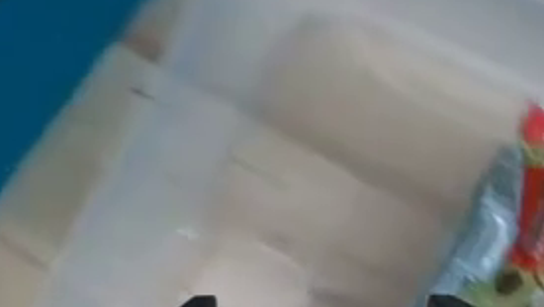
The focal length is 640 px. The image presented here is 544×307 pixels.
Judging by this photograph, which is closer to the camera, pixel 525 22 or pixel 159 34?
pixel 525 22

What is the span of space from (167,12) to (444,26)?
0.330 feet

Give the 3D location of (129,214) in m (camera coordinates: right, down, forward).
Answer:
(-0.053, 0.023, 0.236)

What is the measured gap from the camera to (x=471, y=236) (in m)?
0.190

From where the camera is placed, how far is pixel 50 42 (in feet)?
0.712

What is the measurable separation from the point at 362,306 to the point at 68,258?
0.111m

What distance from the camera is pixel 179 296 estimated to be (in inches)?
8.90

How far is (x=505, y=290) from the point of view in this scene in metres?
0.178

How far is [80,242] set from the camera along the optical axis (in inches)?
9.39

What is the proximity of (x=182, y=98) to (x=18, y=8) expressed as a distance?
0.214 ft

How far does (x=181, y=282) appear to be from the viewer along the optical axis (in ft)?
0.744

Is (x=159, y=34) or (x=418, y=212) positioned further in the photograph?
(x=159, y=34)

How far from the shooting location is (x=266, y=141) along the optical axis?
8.99 inches

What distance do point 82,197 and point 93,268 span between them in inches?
1.08

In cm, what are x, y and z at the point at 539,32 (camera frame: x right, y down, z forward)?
(8.4, -3.8, 20.9)

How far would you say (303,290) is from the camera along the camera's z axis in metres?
0.216

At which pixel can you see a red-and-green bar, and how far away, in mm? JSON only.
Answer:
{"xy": [479, 262], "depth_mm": 182}
